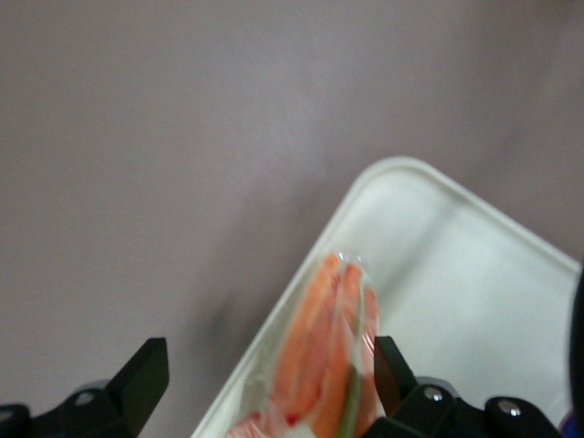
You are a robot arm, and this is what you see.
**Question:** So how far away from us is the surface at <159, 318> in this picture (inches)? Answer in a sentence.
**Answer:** The surface at <159, 318> has a depth from the camera of 9.2 inches.

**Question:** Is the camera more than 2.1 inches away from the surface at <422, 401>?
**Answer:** Yep

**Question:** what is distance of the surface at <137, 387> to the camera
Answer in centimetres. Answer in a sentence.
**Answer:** The surface at <137, 387> lies at roughly 11.4 centimetres from the camera.

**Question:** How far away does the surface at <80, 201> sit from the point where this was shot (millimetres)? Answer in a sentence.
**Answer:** From the lens, the surface at <80, 201> is about 229 millimetres away.

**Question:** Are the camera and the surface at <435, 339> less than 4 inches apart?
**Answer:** Nope

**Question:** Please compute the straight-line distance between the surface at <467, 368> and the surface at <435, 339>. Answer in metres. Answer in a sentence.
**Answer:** The vector from the surface at <467, 368> to the surface at <435, 339> has a length of 0.030 metres.

